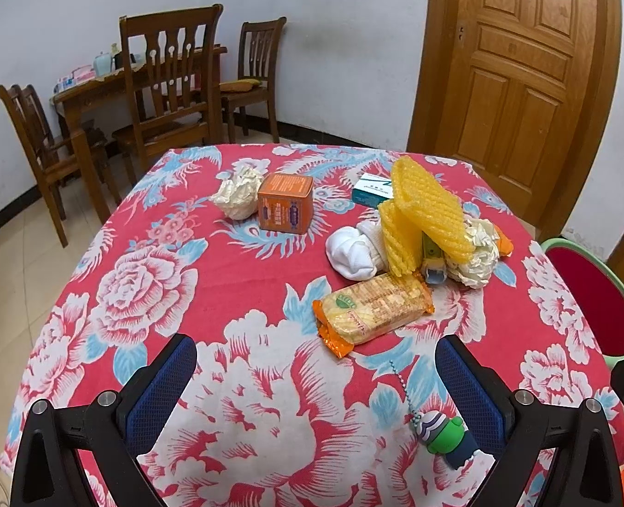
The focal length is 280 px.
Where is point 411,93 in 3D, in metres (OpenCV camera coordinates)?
(0.520, -0.846, 1.262)

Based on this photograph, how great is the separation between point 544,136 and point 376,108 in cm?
97.8

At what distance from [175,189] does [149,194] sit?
1.57 inches

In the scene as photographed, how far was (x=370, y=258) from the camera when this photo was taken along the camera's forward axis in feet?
0.736

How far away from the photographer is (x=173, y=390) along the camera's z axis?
0.085 m

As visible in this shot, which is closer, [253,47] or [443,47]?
[443,47]

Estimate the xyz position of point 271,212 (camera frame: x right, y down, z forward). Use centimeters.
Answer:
(-4.0, -4.0, 27.6)

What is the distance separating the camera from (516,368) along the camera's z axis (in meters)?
0.174

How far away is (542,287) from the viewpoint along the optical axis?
23.9 centimetres

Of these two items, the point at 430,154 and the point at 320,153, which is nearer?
the point at 320,153

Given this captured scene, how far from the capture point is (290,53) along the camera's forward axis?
1539 mm

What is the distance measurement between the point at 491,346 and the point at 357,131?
5.382ft

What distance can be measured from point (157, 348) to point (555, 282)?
41.2 centimetres

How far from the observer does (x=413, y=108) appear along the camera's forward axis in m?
1.290

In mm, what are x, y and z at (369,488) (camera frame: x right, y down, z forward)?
(32, 136, 120)

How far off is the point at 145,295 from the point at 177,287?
1.26 inches

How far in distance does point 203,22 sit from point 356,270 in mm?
1123

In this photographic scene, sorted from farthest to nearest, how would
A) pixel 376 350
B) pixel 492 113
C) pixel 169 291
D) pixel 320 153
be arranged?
pixel 492 113
pixel 320 153
pixel 169 291
pixel 376 350

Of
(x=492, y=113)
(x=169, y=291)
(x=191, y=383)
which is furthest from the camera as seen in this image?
(x=492, y=113)

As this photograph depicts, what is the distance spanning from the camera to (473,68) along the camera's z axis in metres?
1.110

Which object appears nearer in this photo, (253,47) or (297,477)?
(297,477)

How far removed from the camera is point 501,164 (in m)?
1.299

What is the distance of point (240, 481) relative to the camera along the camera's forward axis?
122mm
